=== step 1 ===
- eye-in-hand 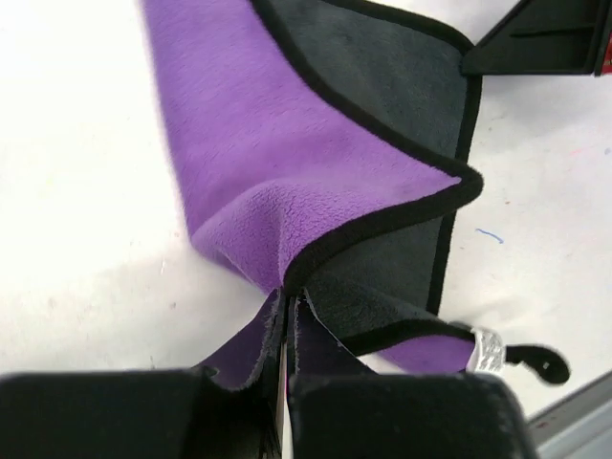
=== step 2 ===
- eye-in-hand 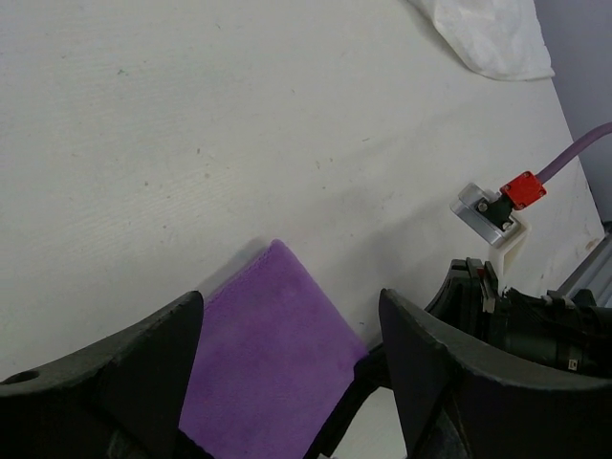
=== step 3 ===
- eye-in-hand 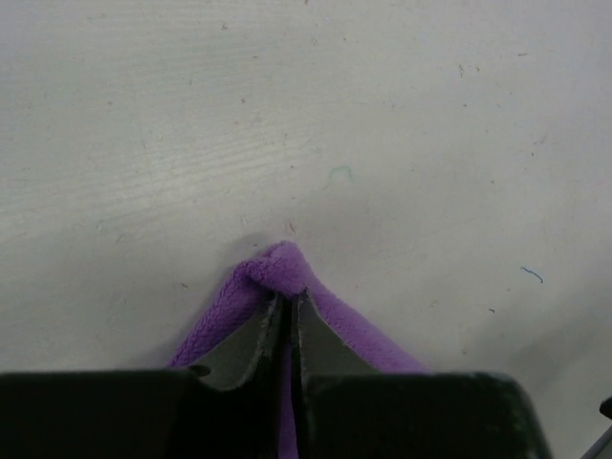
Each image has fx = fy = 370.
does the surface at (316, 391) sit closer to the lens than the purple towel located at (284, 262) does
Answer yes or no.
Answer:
Yes
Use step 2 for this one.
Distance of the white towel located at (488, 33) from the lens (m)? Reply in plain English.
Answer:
Roughly 0.443 m from the viewpoint.
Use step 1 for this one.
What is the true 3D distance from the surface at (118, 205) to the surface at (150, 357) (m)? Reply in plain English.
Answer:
That's roughly 0.087 m.
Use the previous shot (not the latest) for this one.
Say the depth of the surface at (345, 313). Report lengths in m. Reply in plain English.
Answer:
It's roughly 0.317 m from the lens.
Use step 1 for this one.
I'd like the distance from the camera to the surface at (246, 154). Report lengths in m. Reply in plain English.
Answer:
The depth is 0.216 m.
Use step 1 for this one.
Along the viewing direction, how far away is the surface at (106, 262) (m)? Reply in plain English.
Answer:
Depth: 0.204 m.
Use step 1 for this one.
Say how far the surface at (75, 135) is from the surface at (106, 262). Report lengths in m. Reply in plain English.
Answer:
About 0.073 m.
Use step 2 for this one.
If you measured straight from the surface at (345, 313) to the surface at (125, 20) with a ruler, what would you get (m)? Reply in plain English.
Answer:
Approximately 0.273 m.
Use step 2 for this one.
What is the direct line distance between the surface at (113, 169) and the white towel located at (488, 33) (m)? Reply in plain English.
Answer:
It comes to 0.443 m.
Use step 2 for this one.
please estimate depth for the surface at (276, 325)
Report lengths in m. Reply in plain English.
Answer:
Depth: 0.264 m.
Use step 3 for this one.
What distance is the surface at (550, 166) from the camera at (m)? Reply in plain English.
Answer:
The camera is 0.252 m from the surface at (550, 166).
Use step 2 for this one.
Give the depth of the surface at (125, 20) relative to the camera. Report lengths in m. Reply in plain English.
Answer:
Somewhere near 0.254 m.
